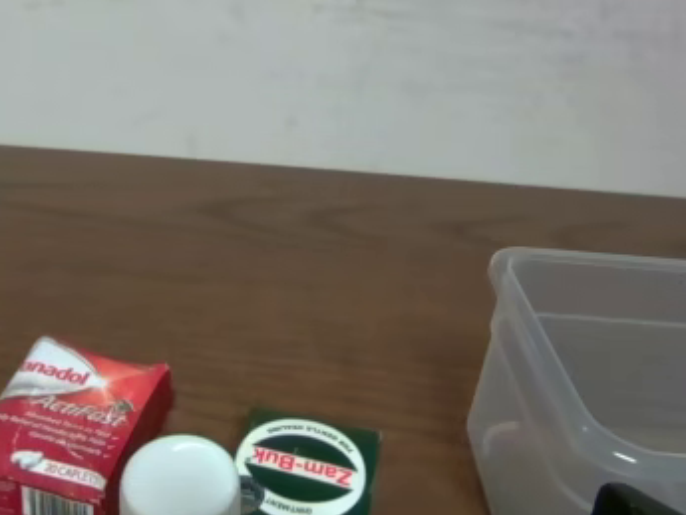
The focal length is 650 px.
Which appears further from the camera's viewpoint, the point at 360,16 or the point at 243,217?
the point at 360,16

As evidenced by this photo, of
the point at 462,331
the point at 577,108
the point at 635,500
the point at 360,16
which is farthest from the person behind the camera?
the point at 577,108

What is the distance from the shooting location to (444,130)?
0.612 meters

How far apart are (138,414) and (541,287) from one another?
0.192 meters

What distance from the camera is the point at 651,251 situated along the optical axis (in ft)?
1.846

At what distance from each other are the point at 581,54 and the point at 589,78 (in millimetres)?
24

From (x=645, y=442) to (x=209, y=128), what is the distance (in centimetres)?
42.4

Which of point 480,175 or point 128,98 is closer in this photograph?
point 128,98

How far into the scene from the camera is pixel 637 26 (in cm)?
58.3

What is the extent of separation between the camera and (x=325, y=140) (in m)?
0.605

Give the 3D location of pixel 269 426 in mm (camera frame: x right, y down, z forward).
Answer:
(-34, 77, 289)

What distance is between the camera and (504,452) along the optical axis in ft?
0.994

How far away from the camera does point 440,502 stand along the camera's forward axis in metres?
0.301

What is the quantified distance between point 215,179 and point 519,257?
0.338 meters

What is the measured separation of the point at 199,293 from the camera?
1.375ft

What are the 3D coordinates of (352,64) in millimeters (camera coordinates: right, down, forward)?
(7, -166, 573)

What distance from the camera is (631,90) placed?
0.610 metres

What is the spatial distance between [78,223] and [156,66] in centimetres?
16.7

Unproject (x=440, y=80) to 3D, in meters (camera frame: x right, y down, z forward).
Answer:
(0.083, -0.154, 0.588)

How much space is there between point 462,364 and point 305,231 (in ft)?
0.575

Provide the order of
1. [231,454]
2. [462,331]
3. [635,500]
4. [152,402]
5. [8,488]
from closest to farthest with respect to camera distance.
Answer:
[635,500], [8,488], [152,402], [231,454], [462,331]

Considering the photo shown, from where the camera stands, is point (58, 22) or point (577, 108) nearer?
point (58, 22)

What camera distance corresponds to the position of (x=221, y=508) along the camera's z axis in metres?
0.151
